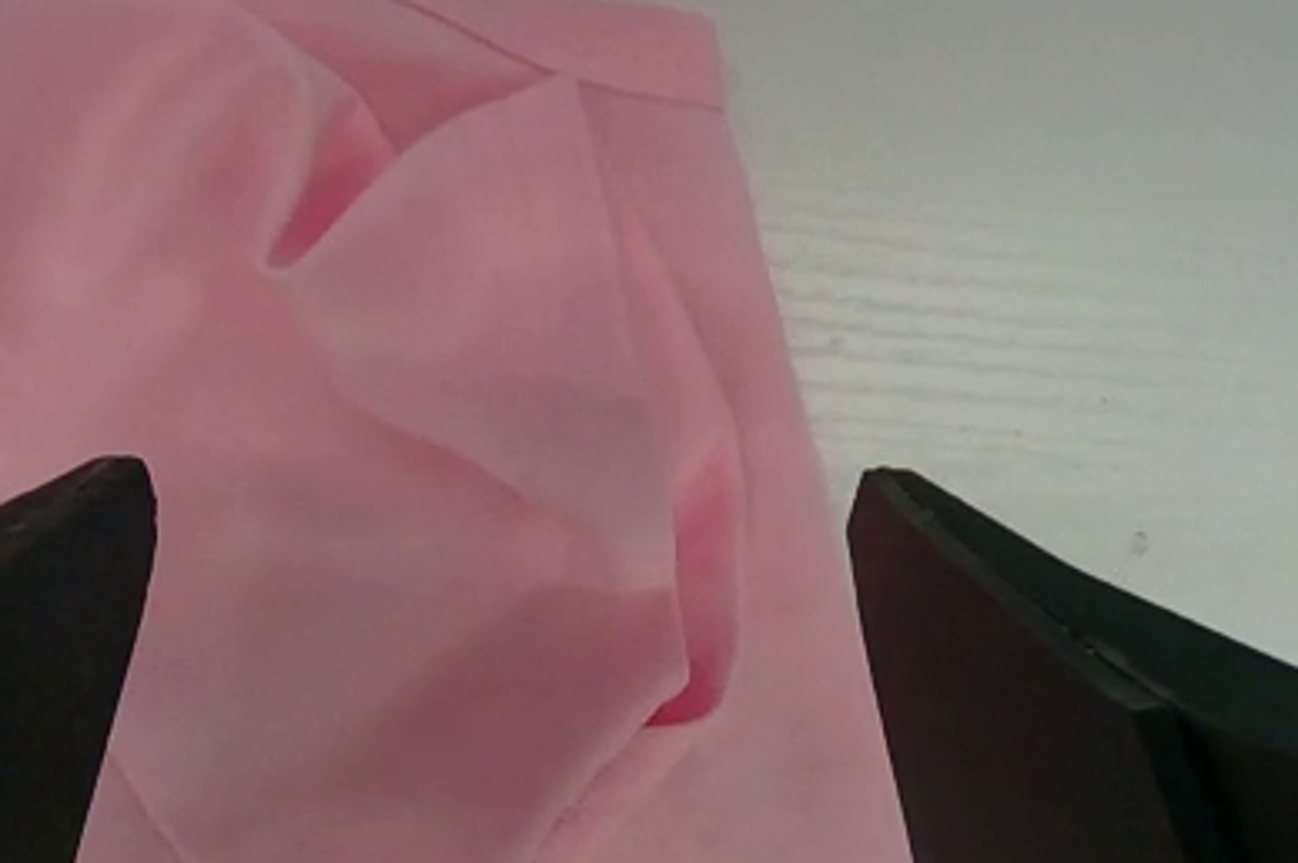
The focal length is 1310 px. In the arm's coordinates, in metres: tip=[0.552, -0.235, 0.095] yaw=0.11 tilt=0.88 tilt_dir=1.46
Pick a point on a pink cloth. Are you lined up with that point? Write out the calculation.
Pink cloth: pixel (500, 807)
Spot straight below the gripper: (420, 439)
Error right in the image ≈ 0.013 m
Error up in the image ≈ -0.062 m
Image right, in the arm's axes = (cos(yaw), sin(yaw)) = (cos(0.11), sin(0.11)) = (0.994, 0.110)
Image up, in the arm's axes = (-sin(yaw), cos(yaw)) = (-0.110, 0.994)
Move = error right × image right + error up × image up = 0.013 × (0.994, 0.110) + (-0.062) × (-0.110, 0.994) = (0.020, -0.060) m
Goal = tip + move = (0.552, -0.235) + (0.020, -0.060) = (0.572, -0.295) m
Length of the move = √(0.020² + (-0.060)²) = 0.063 m
Lined up (within 0.02 m)? 0.063 ≥ 0.02, so no
